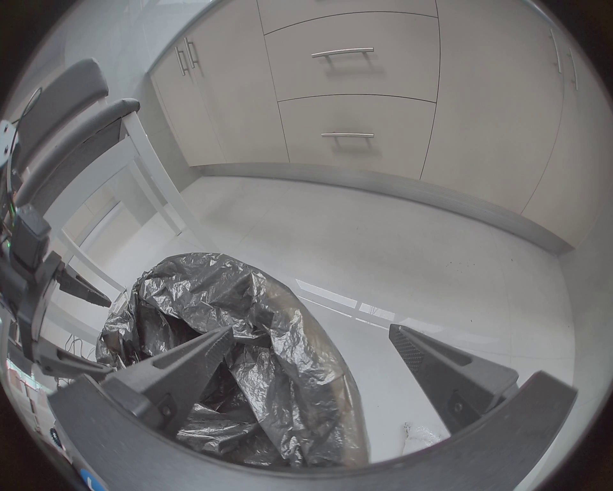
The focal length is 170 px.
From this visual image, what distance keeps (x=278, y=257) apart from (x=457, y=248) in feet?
1.675

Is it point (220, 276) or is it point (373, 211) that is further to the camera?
point (373, 211)

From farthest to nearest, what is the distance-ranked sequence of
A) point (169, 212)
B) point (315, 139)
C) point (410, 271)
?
point (169, 212), point (315, 139), point (410, 271)

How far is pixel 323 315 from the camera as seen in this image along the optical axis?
0.329 meters

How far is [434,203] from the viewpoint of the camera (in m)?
0.477

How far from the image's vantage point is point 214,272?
9.8cm

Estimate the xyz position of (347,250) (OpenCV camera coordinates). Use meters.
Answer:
(0.105, 0.013, 0.424)

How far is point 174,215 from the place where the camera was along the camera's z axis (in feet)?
2.314

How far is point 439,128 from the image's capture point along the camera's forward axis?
286mm

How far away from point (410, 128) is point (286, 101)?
36.5 centimetres

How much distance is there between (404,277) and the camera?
350 millimetres

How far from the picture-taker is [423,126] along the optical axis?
304 mm

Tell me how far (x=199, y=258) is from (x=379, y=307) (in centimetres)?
33.3

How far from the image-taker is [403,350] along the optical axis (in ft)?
0.238

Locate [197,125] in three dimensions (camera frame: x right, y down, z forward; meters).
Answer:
(-0.531, -0.579, 0.599)

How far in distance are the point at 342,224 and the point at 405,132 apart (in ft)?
1.024

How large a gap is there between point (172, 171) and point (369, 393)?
1304 mm

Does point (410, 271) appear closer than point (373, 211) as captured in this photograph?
Yes

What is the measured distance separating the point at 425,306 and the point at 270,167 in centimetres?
75.7

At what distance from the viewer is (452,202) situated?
43.3 centimetres

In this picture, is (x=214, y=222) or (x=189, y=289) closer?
(x=189, y=289)

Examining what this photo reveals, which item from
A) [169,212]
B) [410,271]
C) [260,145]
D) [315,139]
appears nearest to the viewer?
[410,271]

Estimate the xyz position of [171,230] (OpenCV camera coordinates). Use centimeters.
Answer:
(-61.9, -6.7, 62.2)
